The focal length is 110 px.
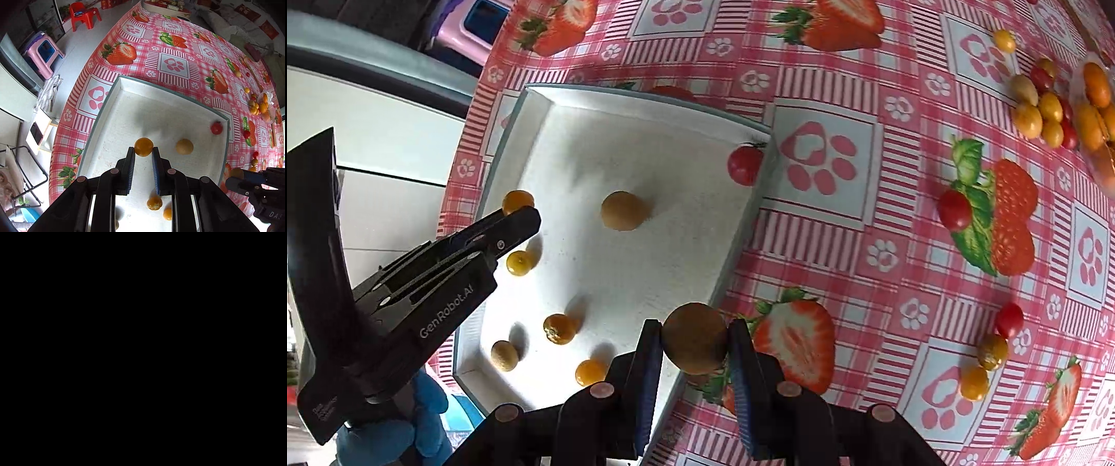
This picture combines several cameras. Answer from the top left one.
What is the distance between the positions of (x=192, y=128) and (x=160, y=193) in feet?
0.47

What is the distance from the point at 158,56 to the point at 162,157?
0.715ft

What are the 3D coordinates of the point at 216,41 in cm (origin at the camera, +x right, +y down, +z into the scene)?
(32.6, -35.8, 30.7)

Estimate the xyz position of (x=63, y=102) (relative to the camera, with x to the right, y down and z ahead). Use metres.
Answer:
(-0.674, -0.162, 0.737)

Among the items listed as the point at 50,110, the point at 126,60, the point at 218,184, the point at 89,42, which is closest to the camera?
the point at 218,184

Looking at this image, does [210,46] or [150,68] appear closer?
[150,68]

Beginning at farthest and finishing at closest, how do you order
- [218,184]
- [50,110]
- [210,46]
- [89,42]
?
[89,42]
[50,110]
[210,46]
[218,184]

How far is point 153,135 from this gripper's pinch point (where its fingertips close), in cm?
4.3

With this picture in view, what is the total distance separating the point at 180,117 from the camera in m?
0.18

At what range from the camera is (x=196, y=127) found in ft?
0.59

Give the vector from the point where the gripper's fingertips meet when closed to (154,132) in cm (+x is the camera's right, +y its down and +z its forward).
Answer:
(1.8, -1.9, 4.0)

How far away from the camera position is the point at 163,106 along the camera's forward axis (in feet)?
0.60

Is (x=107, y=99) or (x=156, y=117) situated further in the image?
(x=156, y=117)

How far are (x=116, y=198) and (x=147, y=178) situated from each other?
5.8 centimetres

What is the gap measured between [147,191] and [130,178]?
0.280ft

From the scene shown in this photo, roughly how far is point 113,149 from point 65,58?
53.03 inches

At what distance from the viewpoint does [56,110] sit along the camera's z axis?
71.1 centimetres

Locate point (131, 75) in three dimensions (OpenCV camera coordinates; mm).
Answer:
(-24, -90, 199)

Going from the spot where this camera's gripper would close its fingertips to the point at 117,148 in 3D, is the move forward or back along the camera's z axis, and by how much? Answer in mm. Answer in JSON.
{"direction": "forward", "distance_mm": 26}

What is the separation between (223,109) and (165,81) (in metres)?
0.15

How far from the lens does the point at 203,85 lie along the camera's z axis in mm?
214

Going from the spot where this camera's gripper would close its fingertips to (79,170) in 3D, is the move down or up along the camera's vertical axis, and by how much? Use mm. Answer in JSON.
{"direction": "down", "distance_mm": 27}

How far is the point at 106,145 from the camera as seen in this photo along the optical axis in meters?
0.16

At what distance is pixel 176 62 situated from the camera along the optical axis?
0.736 feet

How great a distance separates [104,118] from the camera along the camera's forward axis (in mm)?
159

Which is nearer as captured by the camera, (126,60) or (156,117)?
(156,117)

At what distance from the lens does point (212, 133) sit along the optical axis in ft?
0.59
